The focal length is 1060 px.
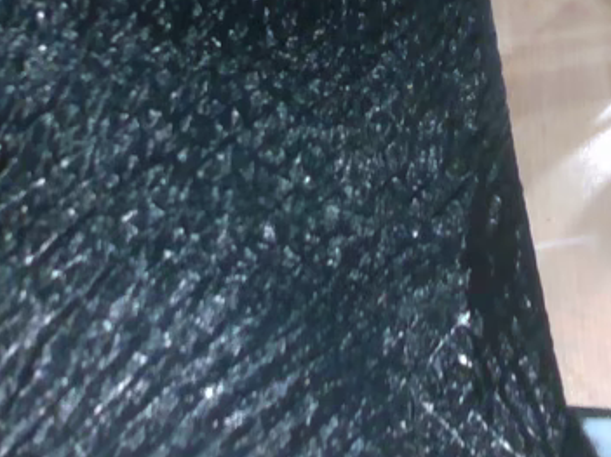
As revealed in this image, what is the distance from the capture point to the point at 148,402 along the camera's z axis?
273mm

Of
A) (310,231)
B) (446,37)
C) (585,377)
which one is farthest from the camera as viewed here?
(585,377)

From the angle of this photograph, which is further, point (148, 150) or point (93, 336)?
point (148, 150)

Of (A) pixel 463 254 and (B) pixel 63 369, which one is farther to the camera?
(A) pixel 463 254

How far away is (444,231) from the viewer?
31.6cm

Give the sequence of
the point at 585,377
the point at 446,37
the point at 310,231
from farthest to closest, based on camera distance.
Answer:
the point at 585,377
the point at 446,37
the point at 310,231

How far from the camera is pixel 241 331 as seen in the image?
11.28 inches

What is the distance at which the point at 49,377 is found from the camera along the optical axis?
271 mm

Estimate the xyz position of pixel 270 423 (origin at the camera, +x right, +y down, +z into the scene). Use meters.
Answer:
(-0.009, 0.050, 0.277)

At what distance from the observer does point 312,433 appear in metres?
0.277

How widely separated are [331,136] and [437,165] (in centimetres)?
3.4

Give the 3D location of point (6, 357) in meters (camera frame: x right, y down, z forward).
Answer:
(-0.076, 0.032, 0.271)

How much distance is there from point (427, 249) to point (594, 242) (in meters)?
0.144

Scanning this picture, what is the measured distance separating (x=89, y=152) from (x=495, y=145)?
130mm

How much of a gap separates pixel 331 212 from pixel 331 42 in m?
0.068

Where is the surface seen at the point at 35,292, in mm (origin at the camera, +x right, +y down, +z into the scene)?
(-71, 17, 280)

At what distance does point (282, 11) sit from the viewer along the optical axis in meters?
0.351

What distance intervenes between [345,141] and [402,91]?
0.103 ft

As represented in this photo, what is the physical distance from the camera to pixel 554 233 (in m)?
0.430

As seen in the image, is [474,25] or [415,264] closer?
[415,264]

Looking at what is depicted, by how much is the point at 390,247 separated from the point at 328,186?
2.6cm

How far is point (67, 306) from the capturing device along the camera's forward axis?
0.919ft

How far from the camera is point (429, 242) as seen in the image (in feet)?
1.025
